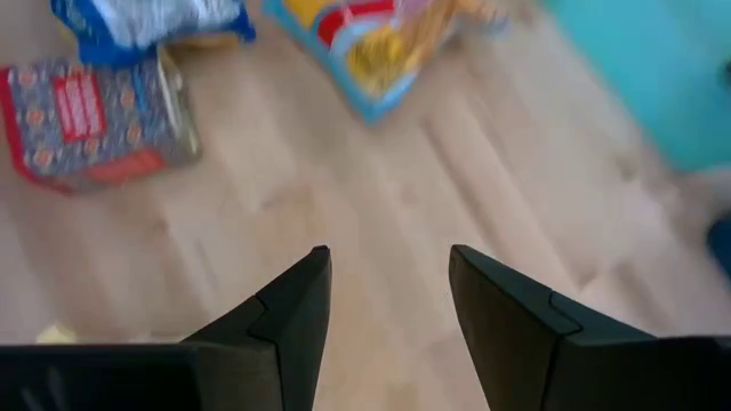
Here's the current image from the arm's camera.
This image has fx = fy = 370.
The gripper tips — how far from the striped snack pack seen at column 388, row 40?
16.1 centimetres
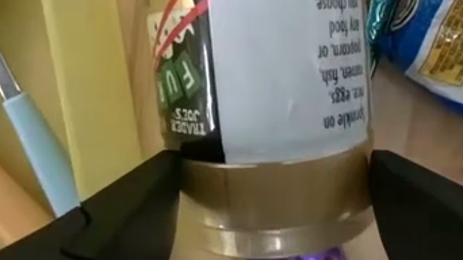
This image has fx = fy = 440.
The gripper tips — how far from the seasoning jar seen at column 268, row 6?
4.1 centimetres
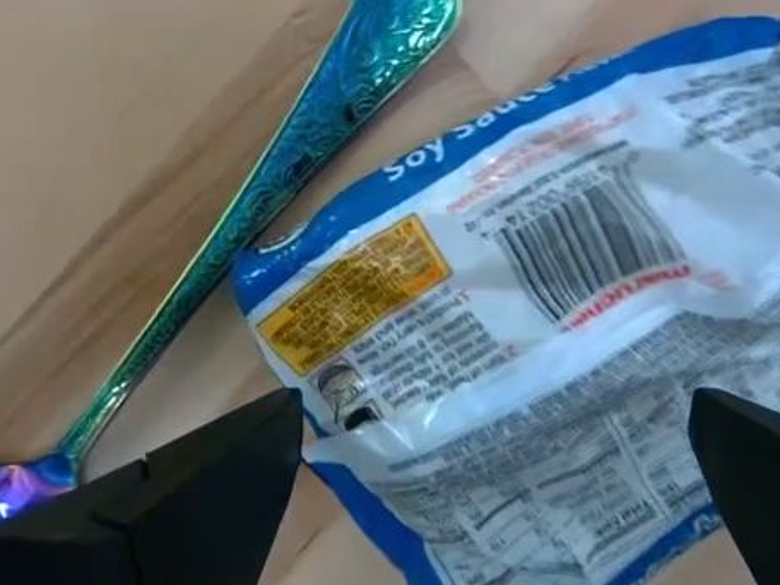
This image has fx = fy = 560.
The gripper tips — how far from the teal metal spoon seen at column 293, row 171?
6.6 centimetres
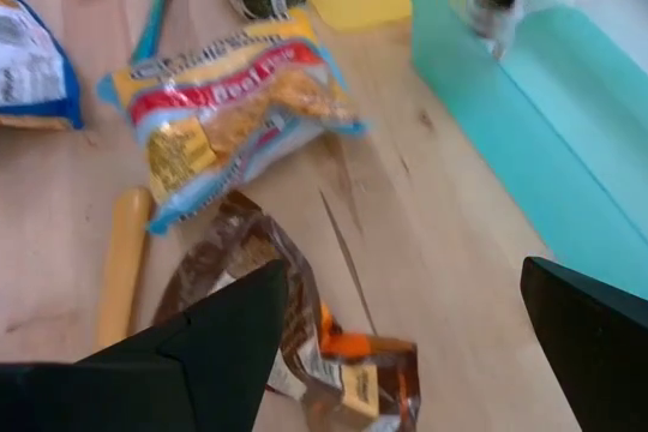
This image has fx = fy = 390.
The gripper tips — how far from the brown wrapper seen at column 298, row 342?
6.7 centimetres
